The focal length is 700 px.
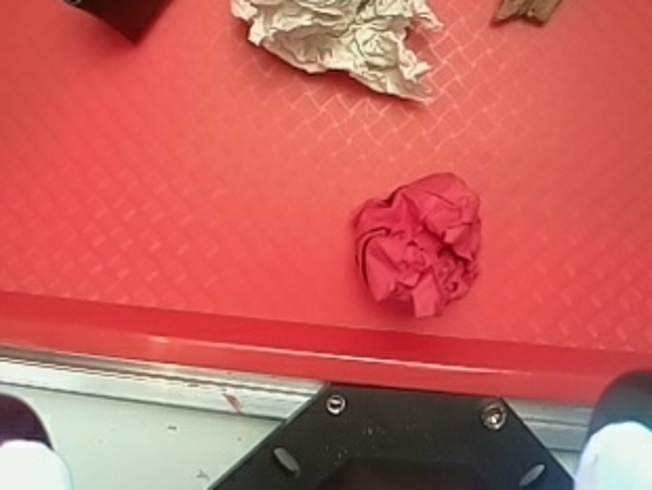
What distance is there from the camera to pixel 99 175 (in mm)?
283

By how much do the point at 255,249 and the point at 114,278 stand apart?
5.9 centimetres

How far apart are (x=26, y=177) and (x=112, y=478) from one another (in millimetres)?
129

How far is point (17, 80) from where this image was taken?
28.3 centimetres

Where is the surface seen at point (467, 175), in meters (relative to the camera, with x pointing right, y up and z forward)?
(0.058, 0.028, 0.284)

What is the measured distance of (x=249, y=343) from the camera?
0.27 m

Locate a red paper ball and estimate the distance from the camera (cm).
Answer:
(417,242), 26.5 cm

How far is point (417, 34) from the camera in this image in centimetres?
28.2

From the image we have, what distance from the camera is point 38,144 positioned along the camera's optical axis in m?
0.28

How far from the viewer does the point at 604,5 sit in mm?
284

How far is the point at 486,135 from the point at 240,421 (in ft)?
0.51

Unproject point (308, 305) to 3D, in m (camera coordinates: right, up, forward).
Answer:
(-0.007, -0.025, 0.283)

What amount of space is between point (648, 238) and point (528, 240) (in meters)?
0.05

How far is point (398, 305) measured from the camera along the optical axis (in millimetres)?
283

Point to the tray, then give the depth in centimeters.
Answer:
[190,221], 28.3 centimeters

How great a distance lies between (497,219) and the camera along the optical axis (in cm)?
28.4
